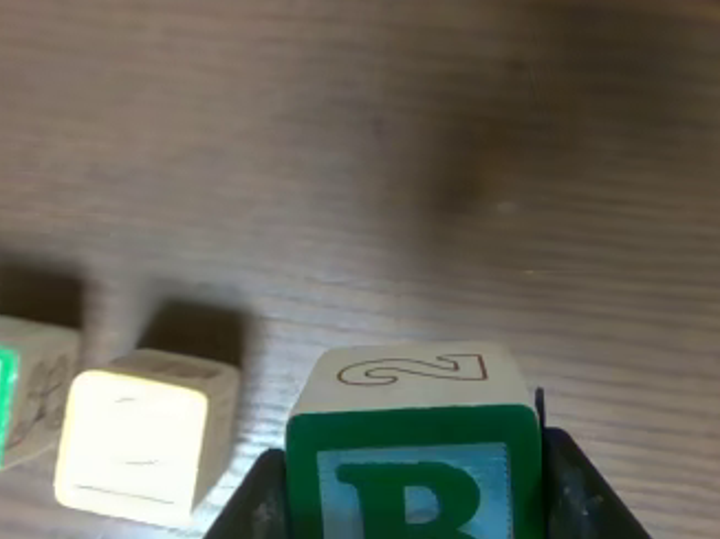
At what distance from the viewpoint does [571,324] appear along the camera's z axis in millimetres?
176

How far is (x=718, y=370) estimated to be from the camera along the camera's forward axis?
0.173m

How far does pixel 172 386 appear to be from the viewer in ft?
0.512

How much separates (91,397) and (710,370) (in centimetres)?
14.5

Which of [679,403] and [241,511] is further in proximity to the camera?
[679,403]

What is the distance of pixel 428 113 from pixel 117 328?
0.096 metres

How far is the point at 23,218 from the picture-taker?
18.8 centimetres

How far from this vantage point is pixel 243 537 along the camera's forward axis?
7.1cm

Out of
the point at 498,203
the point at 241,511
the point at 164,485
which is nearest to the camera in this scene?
the point at 241,511

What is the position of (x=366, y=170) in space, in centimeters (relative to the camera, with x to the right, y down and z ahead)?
(0.2, -2.5, 17.9)

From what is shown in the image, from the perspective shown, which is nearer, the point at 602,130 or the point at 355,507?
the point at 355,507

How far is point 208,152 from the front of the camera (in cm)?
18.3

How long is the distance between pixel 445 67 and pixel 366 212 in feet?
0.136

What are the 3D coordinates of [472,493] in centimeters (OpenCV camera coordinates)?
(1.3, 2.6, 8.4)

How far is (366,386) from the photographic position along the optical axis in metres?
0.094

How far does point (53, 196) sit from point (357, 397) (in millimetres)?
129

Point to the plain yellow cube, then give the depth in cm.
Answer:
(146, 434), 15.6 cm

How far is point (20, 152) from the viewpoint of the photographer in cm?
18.7
